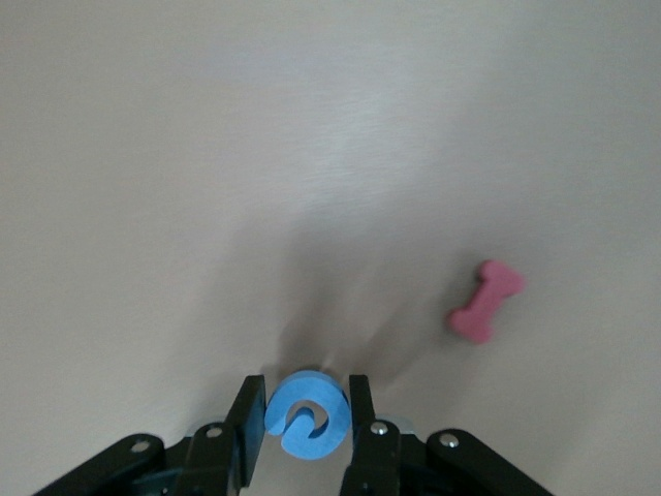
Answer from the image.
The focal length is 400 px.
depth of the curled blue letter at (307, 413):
15 centimeters.
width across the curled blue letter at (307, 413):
3 centimeters.
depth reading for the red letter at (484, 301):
16 centimeters.
